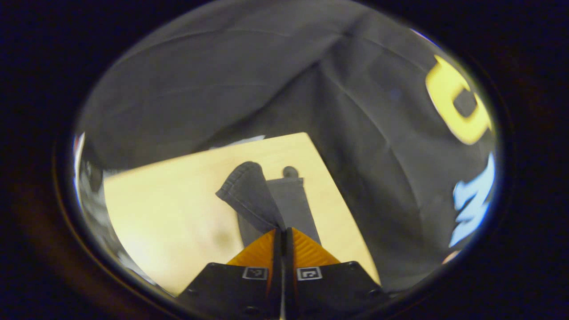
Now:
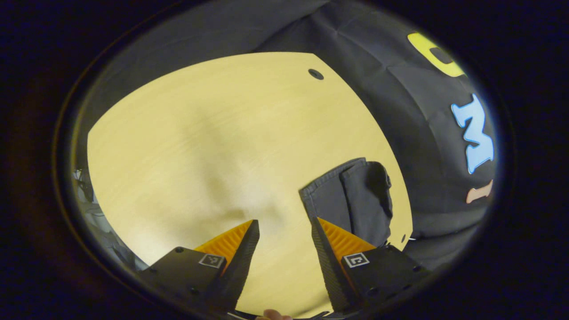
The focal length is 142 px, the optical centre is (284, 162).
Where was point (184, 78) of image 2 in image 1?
[251, 155]
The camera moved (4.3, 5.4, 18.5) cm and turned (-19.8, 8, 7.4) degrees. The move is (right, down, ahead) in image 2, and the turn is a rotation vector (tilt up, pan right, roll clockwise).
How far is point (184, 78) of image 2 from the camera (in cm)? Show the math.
In image 1: (251, 155)
Lens distortion: too large to triangulate
Depth by eye ≈ 19.0 cm
